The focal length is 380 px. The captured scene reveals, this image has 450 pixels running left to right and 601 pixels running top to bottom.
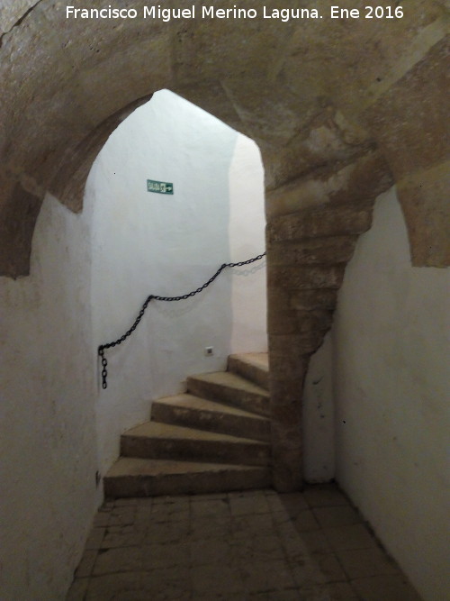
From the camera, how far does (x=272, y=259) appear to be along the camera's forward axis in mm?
2256

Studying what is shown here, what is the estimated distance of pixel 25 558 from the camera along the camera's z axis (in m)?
1.22

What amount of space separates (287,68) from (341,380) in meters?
1.68

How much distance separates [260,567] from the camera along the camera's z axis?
5.77 feet

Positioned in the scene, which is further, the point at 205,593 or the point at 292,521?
the point at 292,521

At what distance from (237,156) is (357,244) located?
82.3 inches

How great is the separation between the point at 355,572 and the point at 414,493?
20.3 inches

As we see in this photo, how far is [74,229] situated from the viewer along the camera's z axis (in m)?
1.86

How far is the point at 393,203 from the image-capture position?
156 cm

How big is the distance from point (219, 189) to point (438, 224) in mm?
2594

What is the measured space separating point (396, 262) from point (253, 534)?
5.11 ft

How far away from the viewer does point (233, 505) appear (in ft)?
7.35

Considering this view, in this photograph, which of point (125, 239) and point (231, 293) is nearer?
point (125, 239)

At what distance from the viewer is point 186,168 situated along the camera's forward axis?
337 centimetres

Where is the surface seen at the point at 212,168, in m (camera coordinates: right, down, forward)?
(-0.11, -1.23, 3.53)

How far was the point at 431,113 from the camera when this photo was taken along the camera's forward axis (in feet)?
3.38

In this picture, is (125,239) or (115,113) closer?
(115,113)

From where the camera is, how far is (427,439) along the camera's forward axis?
1.40m

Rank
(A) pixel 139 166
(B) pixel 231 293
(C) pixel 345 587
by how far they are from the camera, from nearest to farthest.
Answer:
(C) pixel 345 587 → (A) pixel 139 166 → (B) pixel 231 293

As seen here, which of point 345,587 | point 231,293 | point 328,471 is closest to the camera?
point 345,587

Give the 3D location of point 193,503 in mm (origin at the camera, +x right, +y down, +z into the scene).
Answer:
(-188, 1225, 2273)

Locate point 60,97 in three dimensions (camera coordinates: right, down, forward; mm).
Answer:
(-452, -557, 1034)

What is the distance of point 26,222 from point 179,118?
8.29ft
